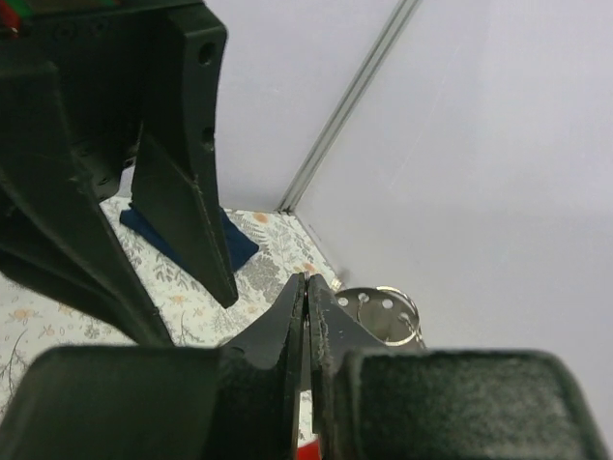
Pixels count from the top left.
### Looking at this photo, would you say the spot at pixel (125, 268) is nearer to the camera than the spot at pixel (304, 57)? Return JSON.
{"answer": true}

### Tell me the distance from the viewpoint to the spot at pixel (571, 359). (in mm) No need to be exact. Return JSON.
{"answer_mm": 569}

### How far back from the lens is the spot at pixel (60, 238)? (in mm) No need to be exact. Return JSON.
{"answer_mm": 113}

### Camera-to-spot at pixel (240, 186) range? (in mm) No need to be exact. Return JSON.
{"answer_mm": 950}

